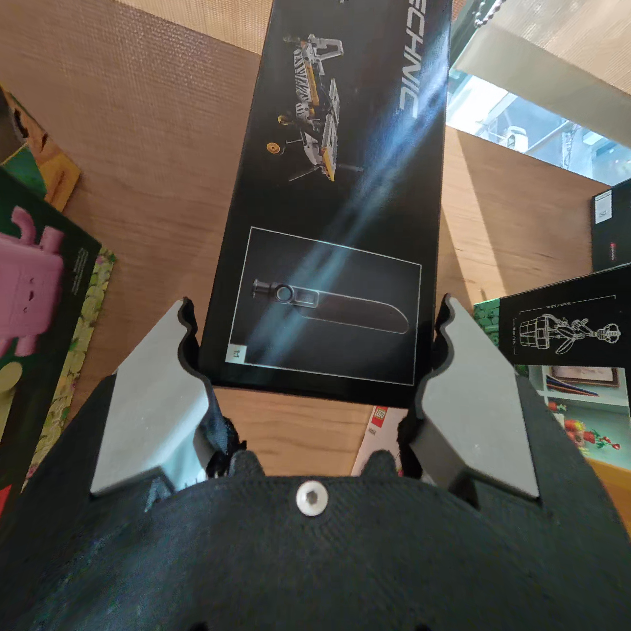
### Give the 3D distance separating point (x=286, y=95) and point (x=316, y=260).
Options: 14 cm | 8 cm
8 cm

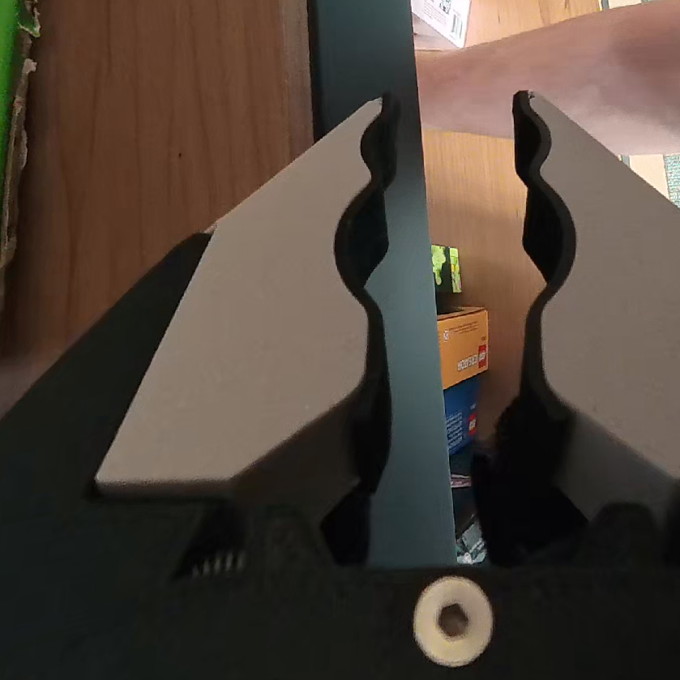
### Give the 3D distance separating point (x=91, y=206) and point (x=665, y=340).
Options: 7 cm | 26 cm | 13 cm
13 cm

